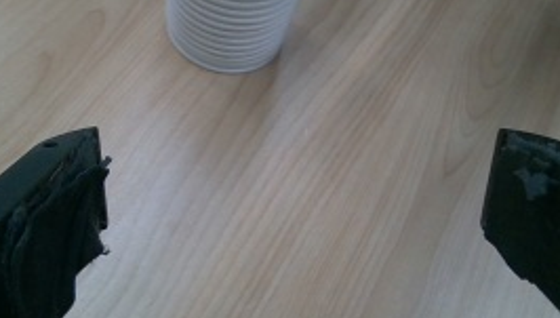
The photo places the spot at (228, 66) at a depth of 257mm.
Measured point to point, the spot at (386, 281) and the spot at (148, 118) are 147mm apart.
The spot at (228, 66) and the spot at (535, 26) are 229mm apart.
A string stretched from the spot at (464, 53) to the spot at (401, 199) would measure 121mm.
